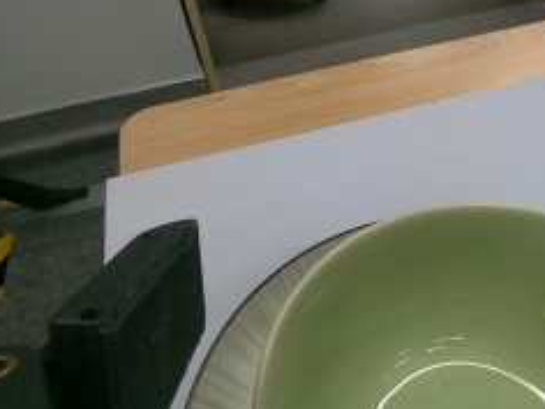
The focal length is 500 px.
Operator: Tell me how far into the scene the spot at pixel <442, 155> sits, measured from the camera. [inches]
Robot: roughly 10.7 in
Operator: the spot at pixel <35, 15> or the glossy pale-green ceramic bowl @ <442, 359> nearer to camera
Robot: the glossy pale-green ceramic bowl @ <442, 359>
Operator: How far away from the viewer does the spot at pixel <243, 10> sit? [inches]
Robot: roughly 67.9 in
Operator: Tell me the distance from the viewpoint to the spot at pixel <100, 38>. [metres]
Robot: roughly 1.219 m
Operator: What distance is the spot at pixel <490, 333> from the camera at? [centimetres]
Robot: roughly 16.9 cm
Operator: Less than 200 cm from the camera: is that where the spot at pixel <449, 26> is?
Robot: yep
